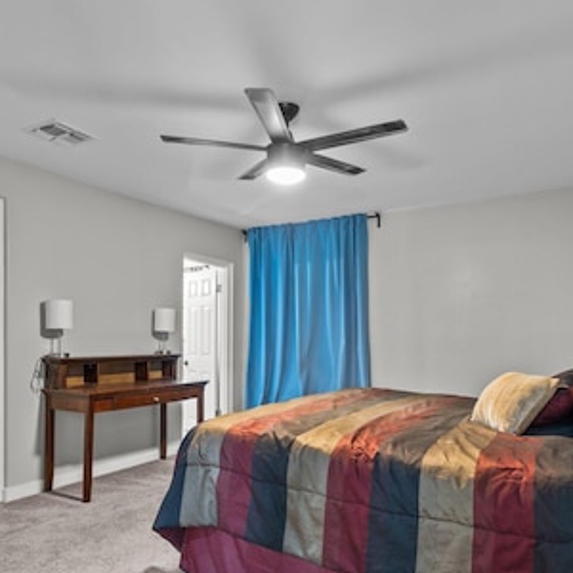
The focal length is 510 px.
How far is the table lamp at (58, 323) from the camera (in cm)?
368.4
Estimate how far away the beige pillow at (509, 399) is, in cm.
228.1
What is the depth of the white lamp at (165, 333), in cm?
457.2
